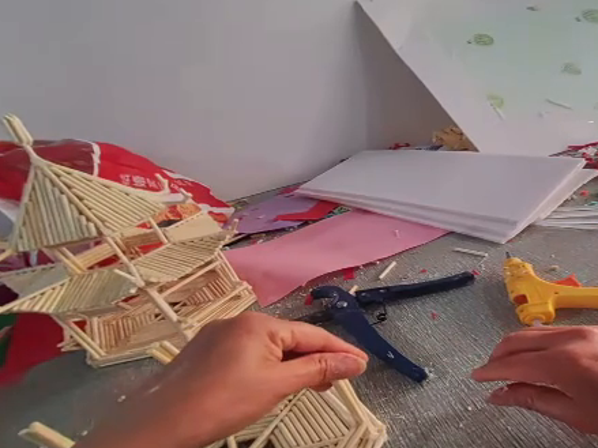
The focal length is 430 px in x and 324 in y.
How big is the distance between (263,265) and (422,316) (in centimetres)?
26.0

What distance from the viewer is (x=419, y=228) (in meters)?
0.588

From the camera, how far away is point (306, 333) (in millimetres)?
233

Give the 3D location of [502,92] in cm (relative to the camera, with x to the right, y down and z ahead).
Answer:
(41.0, -35.7, 81.8)

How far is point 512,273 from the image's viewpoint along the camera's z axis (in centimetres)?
38.0

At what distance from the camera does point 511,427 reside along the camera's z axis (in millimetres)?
246

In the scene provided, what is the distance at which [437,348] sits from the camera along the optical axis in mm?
343

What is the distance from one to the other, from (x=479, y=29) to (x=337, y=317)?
90.3 cm

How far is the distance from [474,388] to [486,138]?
657 mm

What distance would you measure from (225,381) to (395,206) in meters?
0.547

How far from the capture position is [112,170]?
650 mm

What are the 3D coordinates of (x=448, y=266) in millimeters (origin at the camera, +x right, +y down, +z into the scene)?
(171, 65, 465)

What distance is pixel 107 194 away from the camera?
0.455 meters

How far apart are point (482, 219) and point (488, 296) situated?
224 mm

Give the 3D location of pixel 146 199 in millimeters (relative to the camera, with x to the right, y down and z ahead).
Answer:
(-135, -28, 468)

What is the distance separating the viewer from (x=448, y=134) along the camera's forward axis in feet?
3.014

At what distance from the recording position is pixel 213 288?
576 mm
